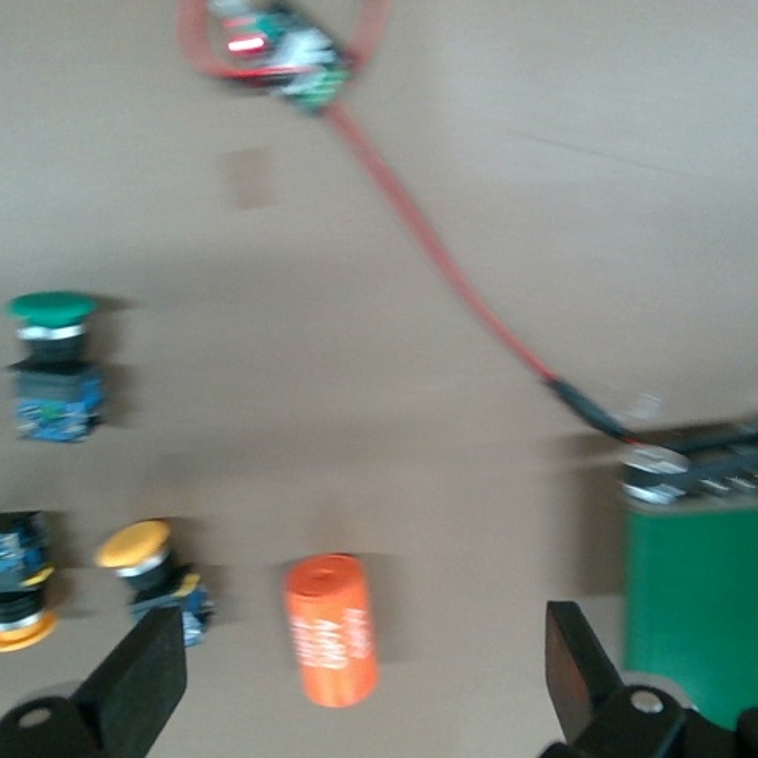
- Where in the image can you see an orange cylinder?
- x=329, y=629
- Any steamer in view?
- no
